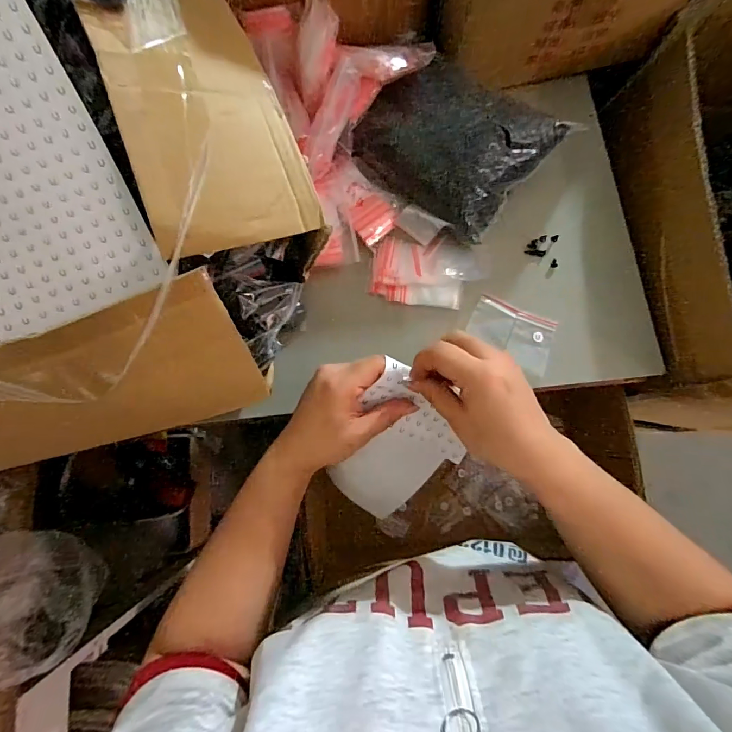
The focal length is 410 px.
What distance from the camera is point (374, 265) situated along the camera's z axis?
1.326ft

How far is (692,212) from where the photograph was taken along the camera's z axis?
373mm

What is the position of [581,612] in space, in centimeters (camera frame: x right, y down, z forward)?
(15.5, 17.6, 30.9)

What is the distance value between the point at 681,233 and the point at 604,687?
38.1 cm

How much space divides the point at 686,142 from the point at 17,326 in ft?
1.951

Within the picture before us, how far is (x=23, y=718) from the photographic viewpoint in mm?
453

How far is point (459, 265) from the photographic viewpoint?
40.7cm

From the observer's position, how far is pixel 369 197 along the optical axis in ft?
1.323

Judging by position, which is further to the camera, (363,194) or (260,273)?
(363,194)

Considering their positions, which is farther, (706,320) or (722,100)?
(722,100)

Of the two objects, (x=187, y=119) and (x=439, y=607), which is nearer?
(x=187, y=119)

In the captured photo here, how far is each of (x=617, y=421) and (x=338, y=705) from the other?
37.4 centimetres

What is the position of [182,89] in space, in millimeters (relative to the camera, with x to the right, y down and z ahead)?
(-129, -195, 272)

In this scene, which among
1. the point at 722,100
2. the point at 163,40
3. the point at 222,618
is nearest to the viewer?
the point at 163,40

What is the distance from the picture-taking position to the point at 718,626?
11.42 inches

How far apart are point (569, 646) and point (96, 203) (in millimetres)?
443

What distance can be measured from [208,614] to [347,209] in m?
0.375

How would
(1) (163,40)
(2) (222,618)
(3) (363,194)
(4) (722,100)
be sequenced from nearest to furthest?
(1) (163,40) < (2) (222,618) < (3) (363,194) < (4) (722,100)

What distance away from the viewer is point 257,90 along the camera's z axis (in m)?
0.303

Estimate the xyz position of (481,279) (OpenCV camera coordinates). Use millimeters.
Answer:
(118, -90, 408)

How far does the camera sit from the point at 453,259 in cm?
40.8

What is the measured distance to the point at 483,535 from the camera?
0.530 metres

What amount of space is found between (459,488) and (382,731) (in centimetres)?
32.4
